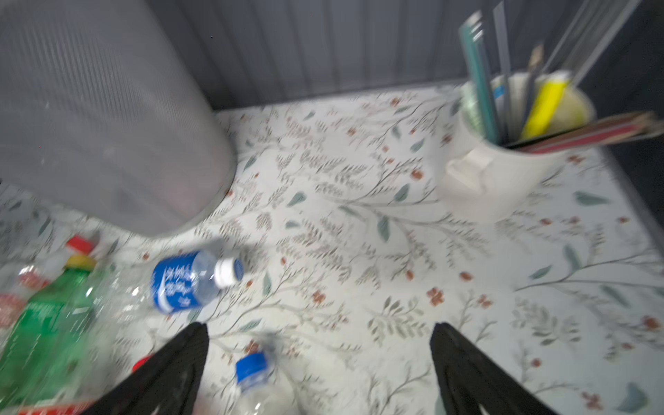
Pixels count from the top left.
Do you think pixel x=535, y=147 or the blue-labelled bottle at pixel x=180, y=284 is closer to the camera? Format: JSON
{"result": "pixel x=535, y=147"}
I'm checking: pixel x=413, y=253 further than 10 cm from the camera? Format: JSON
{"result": true}
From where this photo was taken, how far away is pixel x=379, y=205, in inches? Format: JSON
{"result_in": 12.3}
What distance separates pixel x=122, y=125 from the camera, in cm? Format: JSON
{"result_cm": 22.9}
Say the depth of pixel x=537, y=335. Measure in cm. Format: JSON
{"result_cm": 21.6}
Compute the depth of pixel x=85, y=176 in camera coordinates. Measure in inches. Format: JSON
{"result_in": 9.3}
